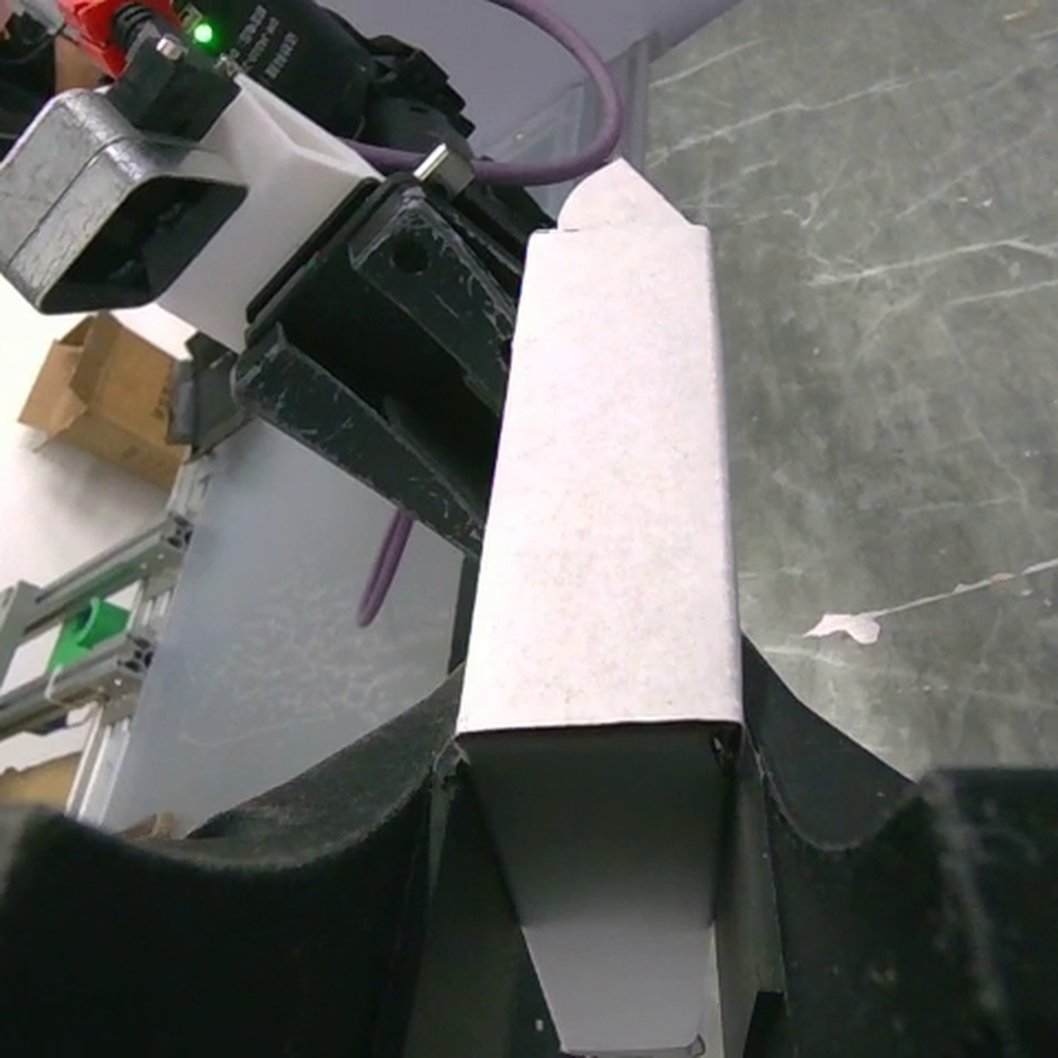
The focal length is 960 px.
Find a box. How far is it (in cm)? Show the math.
Position in the image: (98, 397)
Edges: (94, 455), (145, 343)
Apparent size = sqrt((145 - 94)^2 + (455 - 343)^2) = 123 px
Physical size: about 34.3 cm
Distance from the camera = focal length * physical size / apparent size = 960 * 34.3 / 123 = 267.7 cm
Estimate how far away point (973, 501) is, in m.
0.380
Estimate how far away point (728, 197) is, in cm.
57.8
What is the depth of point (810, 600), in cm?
40.7
